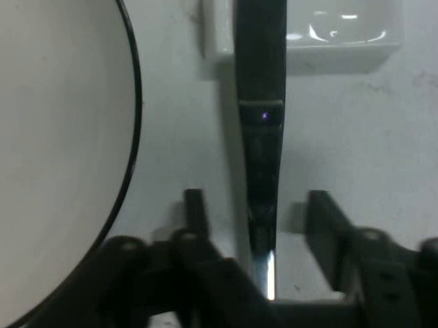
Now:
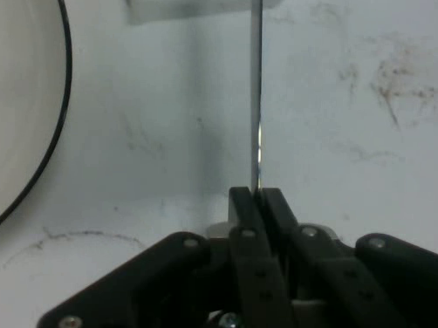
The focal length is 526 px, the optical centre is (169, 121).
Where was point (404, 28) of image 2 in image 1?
out of view
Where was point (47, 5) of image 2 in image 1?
[114, 52]
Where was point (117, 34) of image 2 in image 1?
[186, 88]
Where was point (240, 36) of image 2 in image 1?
[327, 102]
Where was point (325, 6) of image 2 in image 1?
[429, 77]
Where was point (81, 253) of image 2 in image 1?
out of view
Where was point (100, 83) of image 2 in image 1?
[162, 141]
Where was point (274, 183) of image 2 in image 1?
hidden
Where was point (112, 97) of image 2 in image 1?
[174, 158]
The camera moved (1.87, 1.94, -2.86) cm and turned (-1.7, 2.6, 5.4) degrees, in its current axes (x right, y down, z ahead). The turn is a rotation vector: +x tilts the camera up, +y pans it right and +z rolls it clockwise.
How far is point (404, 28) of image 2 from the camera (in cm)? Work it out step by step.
Match in image 1: out of view, so can't triangulate
Depth ~ 24.1 cm
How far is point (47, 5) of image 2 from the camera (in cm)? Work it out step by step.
Match in image 1: (114, 52)
Lens distortion: small
Without the rotation = (114, 52) rotated by (1.7, -2.6, -5.4) degrees = (82, 42)
Parallax in y = 42 - 5 = 37 px
Pixels from centre = 42 - 121 = -79 px
Depth = (focal length * move down - pixels from centre * move ahead) / parallax = (526 * 1.94 - (-79) * (-2.86)) / 37 = (1020.44 - 225.94) / 37 = 794.5 / 37 = 21.5 cm
